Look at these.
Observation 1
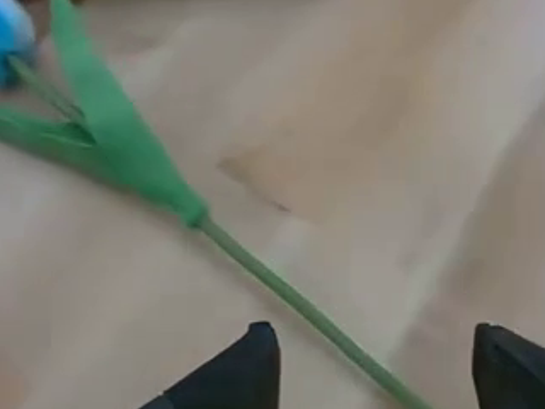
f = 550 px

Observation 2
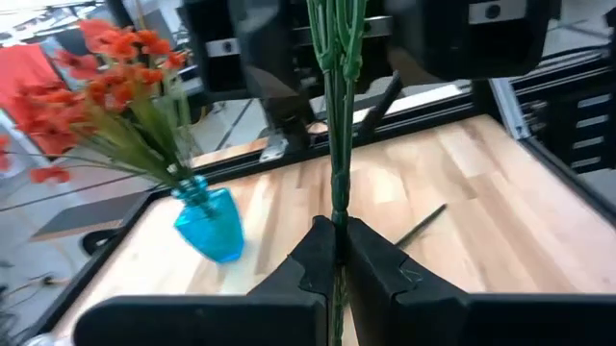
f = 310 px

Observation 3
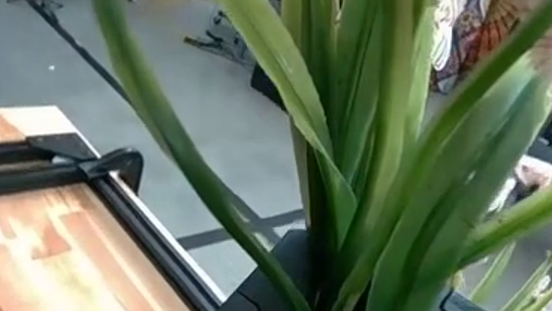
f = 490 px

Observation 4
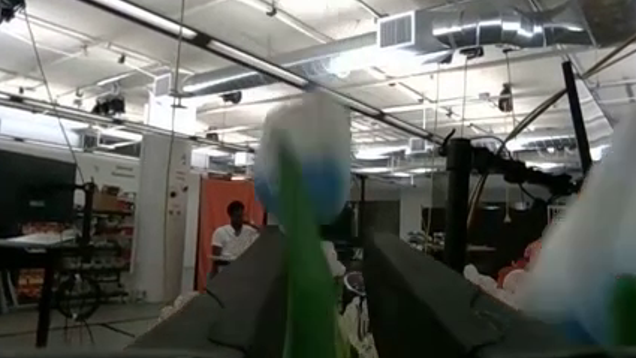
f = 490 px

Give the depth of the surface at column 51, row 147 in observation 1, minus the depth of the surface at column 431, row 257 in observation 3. 5.0 inches
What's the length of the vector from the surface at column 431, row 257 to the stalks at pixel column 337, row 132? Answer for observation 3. 1.2 inches
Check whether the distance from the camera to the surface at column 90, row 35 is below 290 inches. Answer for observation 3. yes
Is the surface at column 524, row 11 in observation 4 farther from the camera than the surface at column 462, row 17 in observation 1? yes
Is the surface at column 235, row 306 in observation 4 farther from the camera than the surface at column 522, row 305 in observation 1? no
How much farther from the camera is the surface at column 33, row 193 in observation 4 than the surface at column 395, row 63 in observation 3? 111.6 inches
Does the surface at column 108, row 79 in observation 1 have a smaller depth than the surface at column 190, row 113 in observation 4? yes
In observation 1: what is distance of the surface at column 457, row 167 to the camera 8.1 inches
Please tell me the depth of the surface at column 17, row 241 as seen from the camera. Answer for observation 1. 7.6 inches
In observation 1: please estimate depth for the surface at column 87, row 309 7.2 inches
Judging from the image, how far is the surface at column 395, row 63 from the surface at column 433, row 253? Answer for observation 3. 1.3 inches
